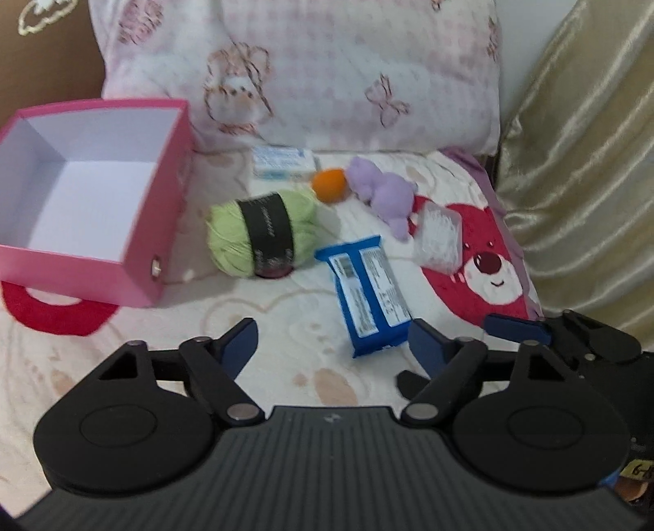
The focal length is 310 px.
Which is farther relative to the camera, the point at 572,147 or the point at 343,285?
the point at 572,147

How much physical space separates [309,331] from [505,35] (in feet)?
2.519

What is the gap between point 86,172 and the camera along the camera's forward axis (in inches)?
12.44

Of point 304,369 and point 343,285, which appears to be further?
point 343,285

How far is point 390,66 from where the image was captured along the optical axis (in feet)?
1.219

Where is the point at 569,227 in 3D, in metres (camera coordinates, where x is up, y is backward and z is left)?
(0.055, -0.535, -0.546)

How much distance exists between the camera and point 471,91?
0.407 metres

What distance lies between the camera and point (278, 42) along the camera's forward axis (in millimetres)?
326

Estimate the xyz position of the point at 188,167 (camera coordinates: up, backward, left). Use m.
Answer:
(0.103, -0.336, 0.172)

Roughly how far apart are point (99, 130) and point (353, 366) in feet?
1.365

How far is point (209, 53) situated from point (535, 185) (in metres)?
0.811

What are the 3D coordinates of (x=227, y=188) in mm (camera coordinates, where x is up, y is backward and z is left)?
(79, -362, 127)

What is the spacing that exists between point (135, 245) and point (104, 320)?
0.392 ft

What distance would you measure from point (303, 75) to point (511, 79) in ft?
2.040

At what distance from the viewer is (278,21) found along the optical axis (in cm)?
30.8

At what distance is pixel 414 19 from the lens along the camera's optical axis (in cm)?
33.1

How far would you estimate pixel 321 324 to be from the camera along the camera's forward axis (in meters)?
0.304

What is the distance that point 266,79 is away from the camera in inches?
13.57

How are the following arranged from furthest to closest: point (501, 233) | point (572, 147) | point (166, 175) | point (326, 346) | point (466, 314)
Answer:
1. point (572, 147)
2. point (501, 233)
3. point (466, 314)
4. point (326, 346)
5. point (166, 175)

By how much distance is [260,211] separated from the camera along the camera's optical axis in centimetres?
28.0

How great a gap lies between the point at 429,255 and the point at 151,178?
31.2cm

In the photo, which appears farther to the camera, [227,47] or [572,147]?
[572,147]

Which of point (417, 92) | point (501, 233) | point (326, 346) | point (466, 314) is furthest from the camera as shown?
point (501, 233)
